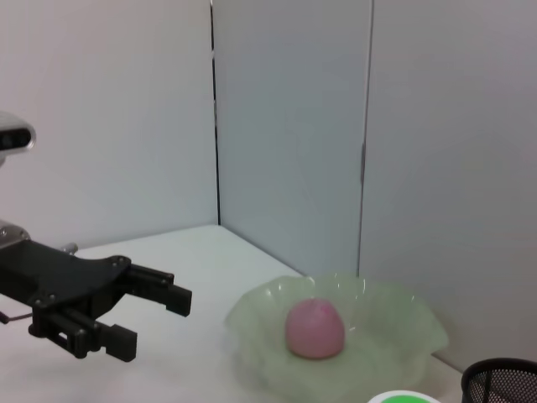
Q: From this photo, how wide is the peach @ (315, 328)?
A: 2.5 inches.
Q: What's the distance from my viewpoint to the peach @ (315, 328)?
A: 20.8 inches.
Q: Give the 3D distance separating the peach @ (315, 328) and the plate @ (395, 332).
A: 3.6 inches.
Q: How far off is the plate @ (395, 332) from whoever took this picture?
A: 21.6 inches.
